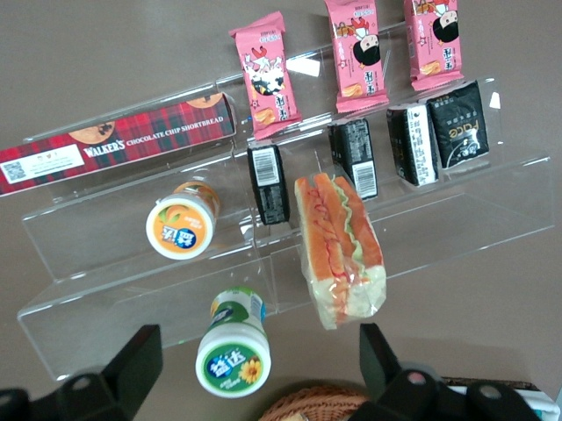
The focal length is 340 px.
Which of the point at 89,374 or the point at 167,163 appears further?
the point at 167,163

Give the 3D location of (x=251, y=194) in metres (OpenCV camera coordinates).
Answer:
(-0.042, -0.021, 0.430)

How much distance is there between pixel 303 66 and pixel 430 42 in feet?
0.48

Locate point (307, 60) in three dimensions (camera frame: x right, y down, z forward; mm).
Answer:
(28, -187, 416)

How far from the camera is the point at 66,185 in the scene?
417mm

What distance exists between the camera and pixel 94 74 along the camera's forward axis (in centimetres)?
40.2

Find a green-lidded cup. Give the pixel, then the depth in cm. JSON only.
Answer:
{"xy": [234, 354], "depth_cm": 24.5}

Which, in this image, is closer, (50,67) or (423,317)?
(50,67)

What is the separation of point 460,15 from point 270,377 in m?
0.57

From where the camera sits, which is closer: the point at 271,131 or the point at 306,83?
the point at 271,131

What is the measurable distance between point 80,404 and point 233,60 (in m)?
0.40

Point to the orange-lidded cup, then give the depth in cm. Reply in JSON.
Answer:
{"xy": [182, 226], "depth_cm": 28.0}

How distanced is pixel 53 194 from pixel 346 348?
465mm

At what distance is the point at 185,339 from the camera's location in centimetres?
33.6

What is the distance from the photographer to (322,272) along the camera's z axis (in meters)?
0.22

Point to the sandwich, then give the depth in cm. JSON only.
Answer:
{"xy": [338, 249], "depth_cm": 22.9}

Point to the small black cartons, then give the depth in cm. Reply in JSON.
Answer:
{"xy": [356, 157], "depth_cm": 30.6}

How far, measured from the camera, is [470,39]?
0.43 meters

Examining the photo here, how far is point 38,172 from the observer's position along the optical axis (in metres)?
0.32

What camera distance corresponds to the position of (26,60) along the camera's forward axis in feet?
1.29

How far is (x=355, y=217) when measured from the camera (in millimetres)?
249
